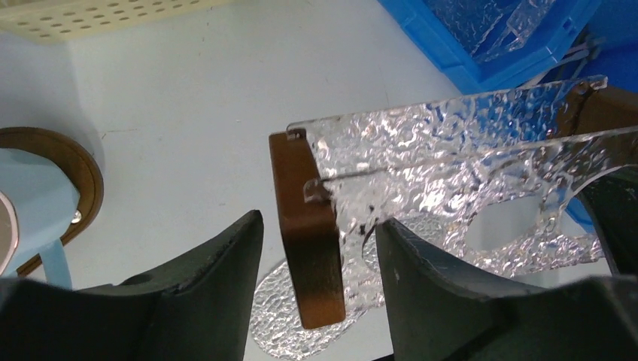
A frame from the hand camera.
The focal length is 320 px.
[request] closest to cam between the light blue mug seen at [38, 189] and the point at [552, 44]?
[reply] The light blue mug seen at [38, 189].
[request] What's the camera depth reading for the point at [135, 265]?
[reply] 0.311 m.
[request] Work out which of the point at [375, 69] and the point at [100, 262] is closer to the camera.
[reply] The point at [100, 262].
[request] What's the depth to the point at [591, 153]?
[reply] 0.127 m.
